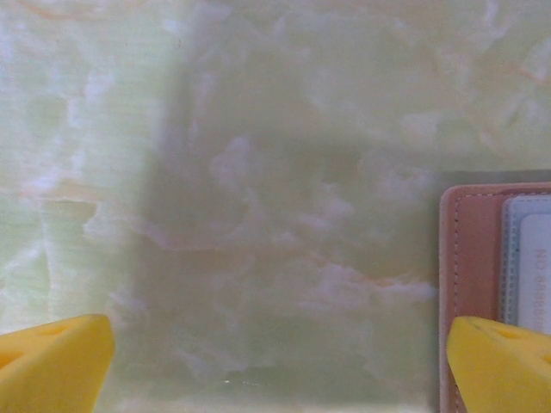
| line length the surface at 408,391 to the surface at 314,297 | 1.6 inches. |
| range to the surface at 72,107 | 3.8 inches. |
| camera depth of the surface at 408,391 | 4.0 inches. |
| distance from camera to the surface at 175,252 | 3.9 inches. |
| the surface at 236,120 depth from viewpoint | 3.8 inches. |
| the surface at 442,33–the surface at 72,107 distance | 4.2 inches. |
